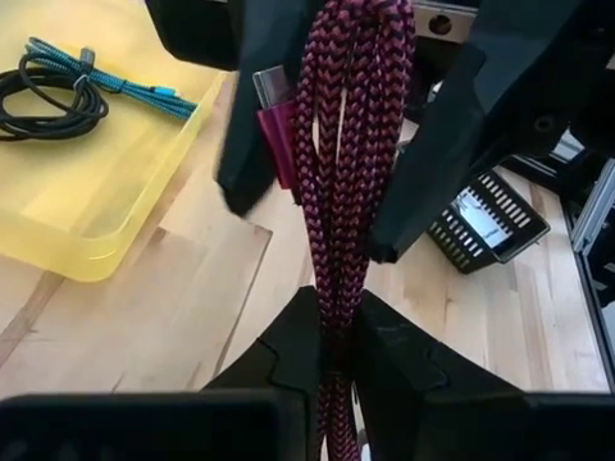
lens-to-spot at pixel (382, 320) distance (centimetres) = 8.5
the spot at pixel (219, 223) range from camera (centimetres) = 35.1
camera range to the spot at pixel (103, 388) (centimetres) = 24.6
